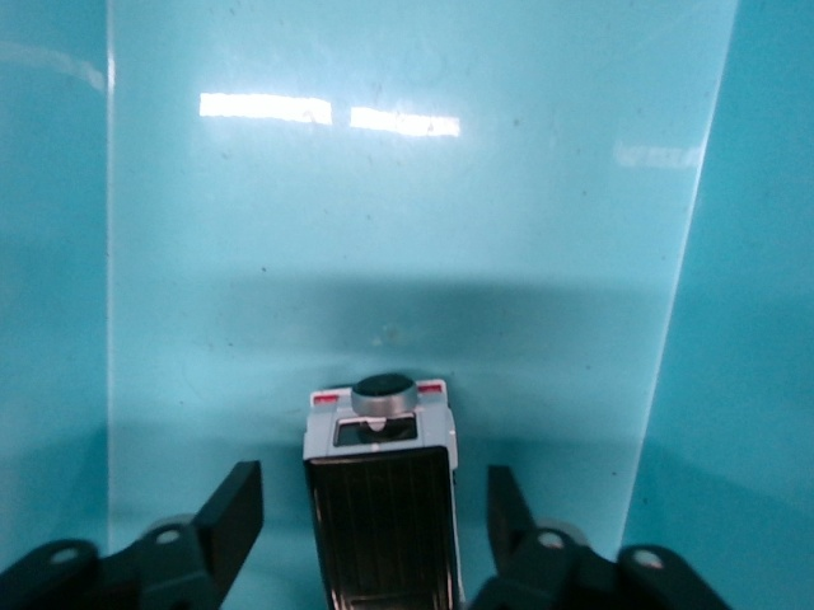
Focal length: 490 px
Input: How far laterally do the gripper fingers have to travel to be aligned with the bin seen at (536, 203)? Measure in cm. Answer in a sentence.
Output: My estimate is 5.8 cm right.
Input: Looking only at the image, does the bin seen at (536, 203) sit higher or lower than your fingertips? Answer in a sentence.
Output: In the image, the bin seen at (536, 203) appears higher than the fingertips.
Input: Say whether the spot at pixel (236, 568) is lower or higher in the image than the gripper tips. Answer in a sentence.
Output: The spot at pixel (236, 568) is lower in the image.
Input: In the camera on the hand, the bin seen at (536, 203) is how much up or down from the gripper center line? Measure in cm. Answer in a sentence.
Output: I'd say 9.5 cm up.
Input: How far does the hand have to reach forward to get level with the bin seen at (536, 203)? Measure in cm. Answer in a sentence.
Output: It's 3.0 cm.
